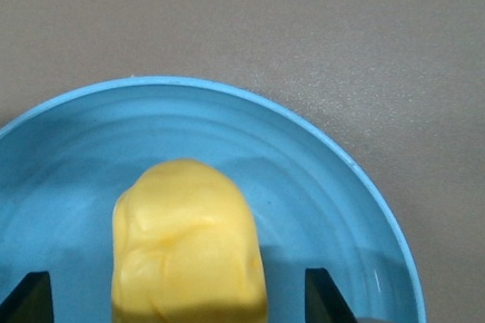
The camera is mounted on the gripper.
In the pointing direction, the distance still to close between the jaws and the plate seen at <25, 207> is 2 cm.
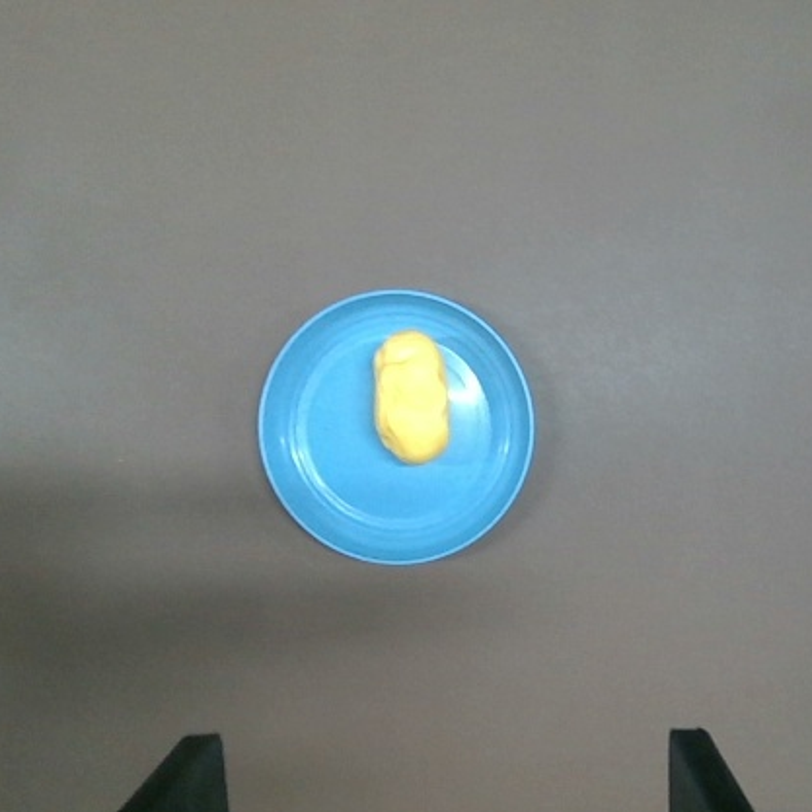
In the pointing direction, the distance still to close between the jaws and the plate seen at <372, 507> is 40 cm.
